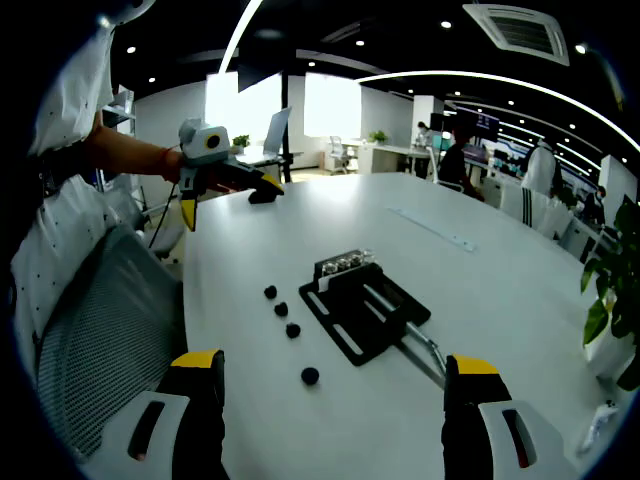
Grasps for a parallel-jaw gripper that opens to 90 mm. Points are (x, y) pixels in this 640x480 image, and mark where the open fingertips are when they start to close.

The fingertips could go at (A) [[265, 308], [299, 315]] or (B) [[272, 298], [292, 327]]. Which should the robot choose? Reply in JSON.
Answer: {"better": "A", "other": "blocked"}

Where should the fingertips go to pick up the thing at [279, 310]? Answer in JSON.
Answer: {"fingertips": [[260, 318], [303, 305]]}

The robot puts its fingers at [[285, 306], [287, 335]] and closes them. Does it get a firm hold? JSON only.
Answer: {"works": false, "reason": "finger_hits_object"}

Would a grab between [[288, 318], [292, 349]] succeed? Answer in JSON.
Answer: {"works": true}

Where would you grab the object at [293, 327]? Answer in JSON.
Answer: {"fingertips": [[278, 335], [309, 331]]}

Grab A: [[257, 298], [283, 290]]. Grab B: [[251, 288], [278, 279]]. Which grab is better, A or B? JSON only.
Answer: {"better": "A", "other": "misses"}

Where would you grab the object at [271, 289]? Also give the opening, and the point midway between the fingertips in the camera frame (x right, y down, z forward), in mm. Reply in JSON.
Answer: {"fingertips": [[259, 298], [281, 289]], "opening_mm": 37, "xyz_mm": [-89, 55, 304]}

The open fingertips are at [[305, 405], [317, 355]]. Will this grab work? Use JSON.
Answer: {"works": true}

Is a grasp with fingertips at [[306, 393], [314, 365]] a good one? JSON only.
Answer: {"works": true}

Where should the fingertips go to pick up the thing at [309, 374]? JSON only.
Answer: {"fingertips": [[292, 380], [328, 376]]}

